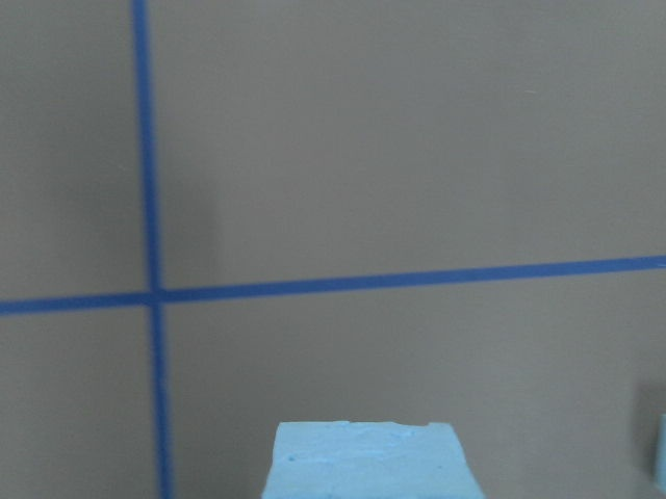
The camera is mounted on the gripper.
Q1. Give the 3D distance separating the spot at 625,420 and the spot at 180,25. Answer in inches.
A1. 16.4 inches

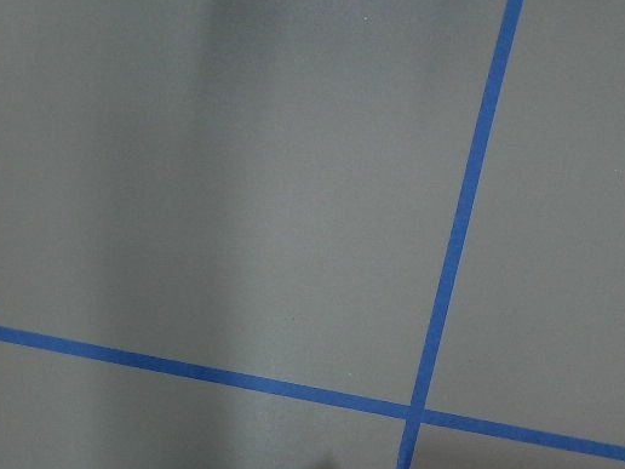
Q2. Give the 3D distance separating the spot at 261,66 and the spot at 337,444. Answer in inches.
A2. 10.2 inches

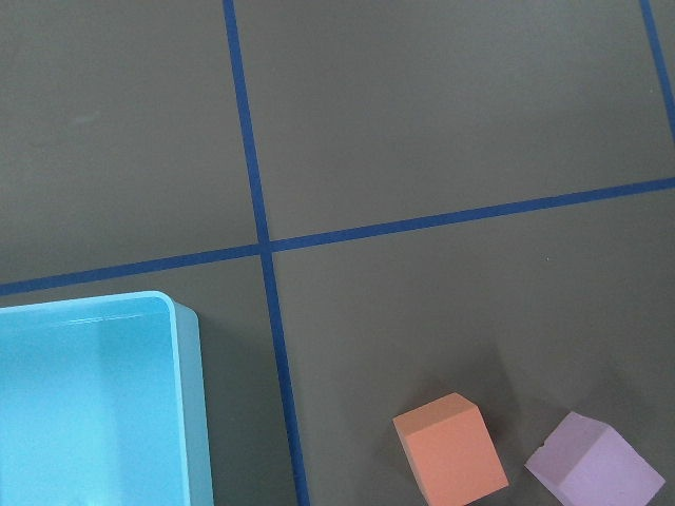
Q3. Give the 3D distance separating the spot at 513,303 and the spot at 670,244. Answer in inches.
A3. 6.4 inches

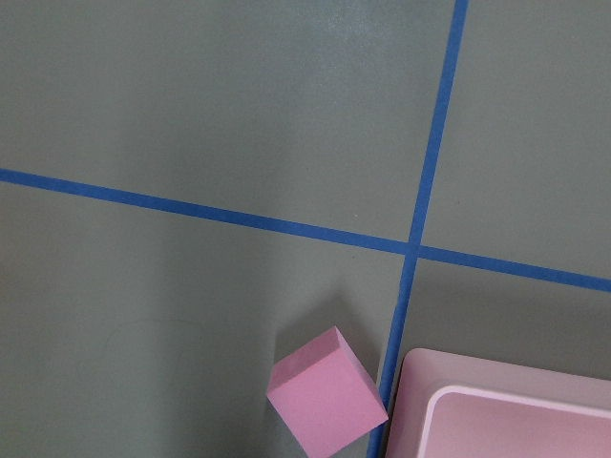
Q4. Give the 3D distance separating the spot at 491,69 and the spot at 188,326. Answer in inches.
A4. 12.5 inches

